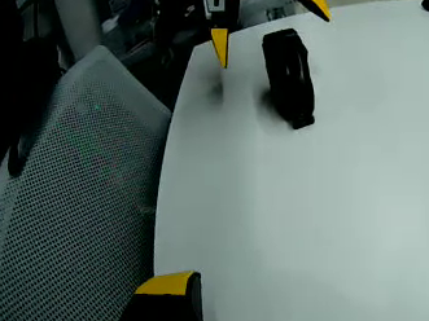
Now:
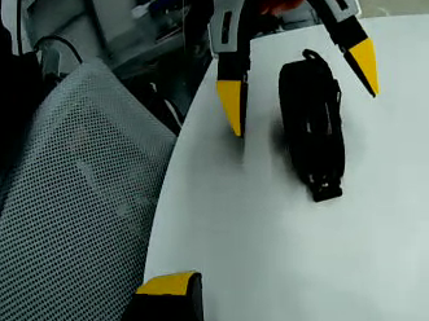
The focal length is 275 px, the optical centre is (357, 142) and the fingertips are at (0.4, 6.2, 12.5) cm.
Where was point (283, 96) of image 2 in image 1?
[267, 52]
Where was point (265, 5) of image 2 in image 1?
out of view
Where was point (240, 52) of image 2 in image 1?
[226, 12]
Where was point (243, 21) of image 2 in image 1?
out of view
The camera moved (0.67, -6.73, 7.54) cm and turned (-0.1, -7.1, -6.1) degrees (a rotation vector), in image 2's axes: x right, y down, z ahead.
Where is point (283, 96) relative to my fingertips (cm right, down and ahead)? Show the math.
In image 1: (267, 52)
Lens distortion: too large to triangulate
Depth ≈ 23.0 cm
Right of the camera ≈ -6.4 cm
Down from the camera ≈ -4.0 cm
Offset = (right, down, depth) - fingertips = (-6.4, -4.0, 23.0) - (0.4, 6.2, 12.5) = (-6.8, -10.2, 10.5) cm
If I closed now, would that point be between the fingertips? no
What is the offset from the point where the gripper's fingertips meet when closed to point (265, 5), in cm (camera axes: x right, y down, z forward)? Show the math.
In image 1: out of view, so can't triangulate
Depth ≈ 22.1 cm
Right of the camera ≈ -8.5 cm
Down from the camera ≈ -12.6 cm
Offset = (right, down, depth) - fingertips = (-8.5, -12.6, 22.1) - (0.4, 6.2, 12.5) = (-8.9, -18.8, 9.6) cm
If I closed now, would that point be between the fingertips? no
